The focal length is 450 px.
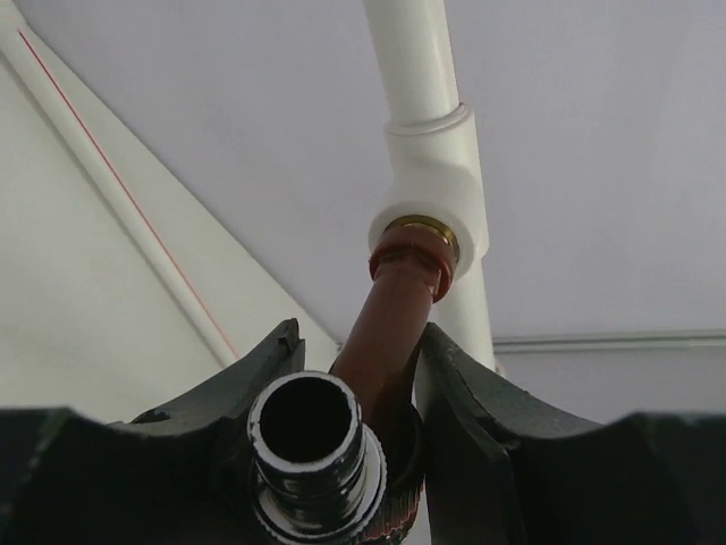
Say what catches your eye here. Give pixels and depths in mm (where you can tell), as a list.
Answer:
- reddish-brown faucet [391, 329]: 123 mm
- shiny silver spout [309, 437]

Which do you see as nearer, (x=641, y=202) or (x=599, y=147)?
(x=599, y=147)

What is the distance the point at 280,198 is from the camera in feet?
1.987

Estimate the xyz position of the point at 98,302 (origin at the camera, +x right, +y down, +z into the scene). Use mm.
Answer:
(-269, 23, 444)

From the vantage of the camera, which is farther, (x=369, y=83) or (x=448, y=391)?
(x=369, y=83)

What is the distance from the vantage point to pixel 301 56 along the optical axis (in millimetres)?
414

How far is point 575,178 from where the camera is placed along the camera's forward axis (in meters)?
0.512

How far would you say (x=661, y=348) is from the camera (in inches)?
33.76

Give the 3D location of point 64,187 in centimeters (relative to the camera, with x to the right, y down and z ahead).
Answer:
(-28.8, -8.8, 42.1)

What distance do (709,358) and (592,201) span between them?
0.524 m

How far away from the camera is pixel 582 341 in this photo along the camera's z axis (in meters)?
0.893

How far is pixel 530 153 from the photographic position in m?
0.487

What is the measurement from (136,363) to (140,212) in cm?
16.8

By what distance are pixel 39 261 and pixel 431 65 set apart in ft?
1.321

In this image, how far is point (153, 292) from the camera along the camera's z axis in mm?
513

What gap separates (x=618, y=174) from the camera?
0.498 meters

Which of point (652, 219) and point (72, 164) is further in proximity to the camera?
point (652, 219)

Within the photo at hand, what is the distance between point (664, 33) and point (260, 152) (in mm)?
412
